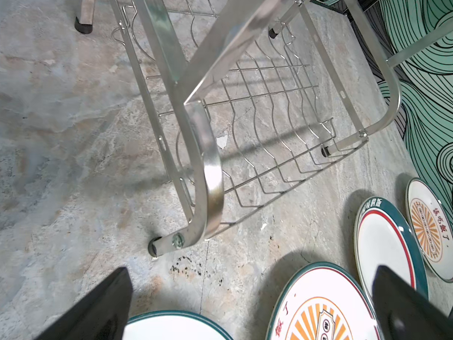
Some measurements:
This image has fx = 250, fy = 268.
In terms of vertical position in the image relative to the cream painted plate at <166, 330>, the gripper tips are further up.
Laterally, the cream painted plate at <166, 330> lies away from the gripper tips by 7 centimetres left.
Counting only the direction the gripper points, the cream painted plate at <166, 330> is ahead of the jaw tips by 5 centimetres.
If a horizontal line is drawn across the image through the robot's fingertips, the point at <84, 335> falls below it.
